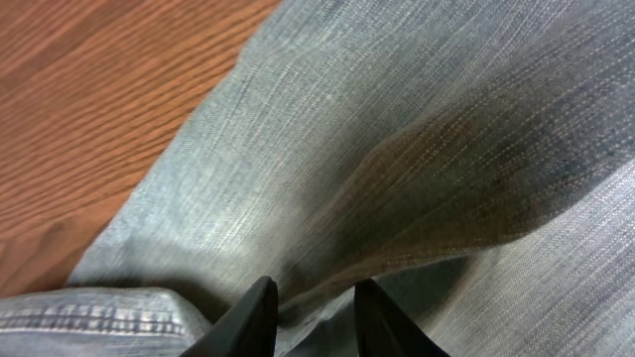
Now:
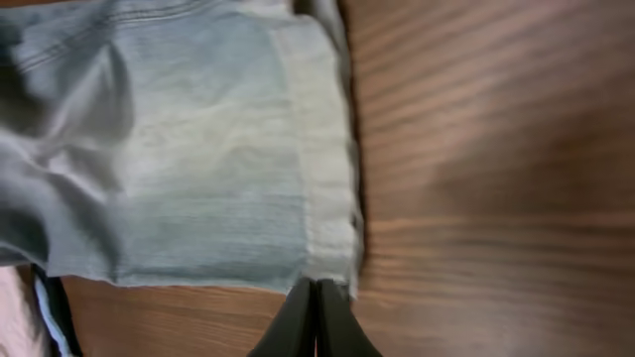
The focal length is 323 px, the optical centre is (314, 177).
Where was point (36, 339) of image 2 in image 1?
out of view
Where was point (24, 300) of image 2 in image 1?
out of view
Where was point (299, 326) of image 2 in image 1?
on the gripper
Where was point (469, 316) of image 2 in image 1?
out of view
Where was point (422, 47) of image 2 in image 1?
out of view
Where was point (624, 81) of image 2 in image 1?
out of view
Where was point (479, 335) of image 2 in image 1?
out of view
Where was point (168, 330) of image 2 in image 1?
out of view
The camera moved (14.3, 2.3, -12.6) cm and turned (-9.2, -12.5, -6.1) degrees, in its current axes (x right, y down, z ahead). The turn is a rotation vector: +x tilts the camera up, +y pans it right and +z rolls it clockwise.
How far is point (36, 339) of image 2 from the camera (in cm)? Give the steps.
In image 1: out of view, so can't triangulate
Depth: about 48.5 cm
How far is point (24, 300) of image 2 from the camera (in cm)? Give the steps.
In image 1: out of view, so can't triangulate
Depth: about 47.0 cm
